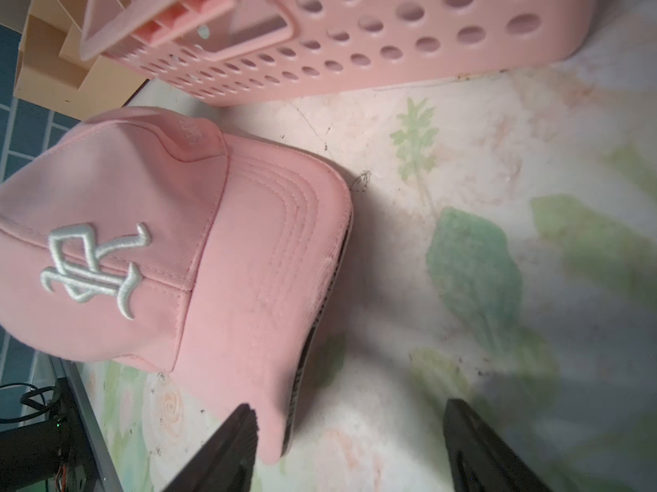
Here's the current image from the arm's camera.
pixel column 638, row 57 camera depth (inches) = 3.2
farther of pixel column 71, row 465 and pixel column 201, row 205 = pixel column 71, row 465
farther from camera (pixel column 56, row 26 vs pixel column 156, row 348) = pixel column 56, row 26
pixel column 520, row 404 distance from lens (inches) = 3.4
